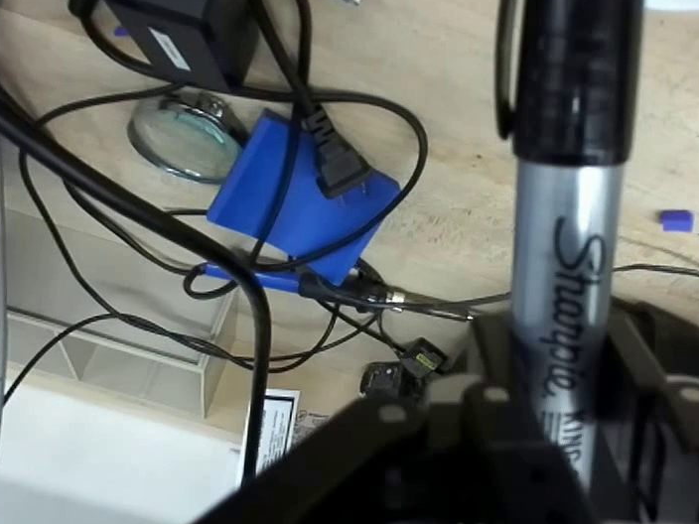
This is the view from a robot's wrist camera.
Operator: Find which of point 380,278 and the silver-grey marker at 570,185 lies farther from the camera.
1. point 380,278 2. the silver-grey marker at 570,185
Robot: 1
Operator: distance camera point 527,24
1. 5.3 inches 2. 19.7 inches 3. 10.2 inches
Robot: 1
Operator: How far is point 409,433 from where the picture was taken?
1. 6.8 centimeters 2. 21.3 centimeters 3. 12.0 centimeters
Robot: 3
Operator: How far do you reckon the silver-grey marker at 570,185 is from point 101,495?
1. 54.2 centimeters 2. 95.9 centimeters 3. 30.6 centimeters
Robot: 1
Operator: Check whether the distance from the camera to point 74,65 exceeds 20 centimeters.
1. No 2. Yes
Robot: 2
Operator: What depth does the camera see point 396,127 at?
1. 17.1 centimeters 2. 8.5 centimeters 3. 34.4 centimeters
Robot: 3
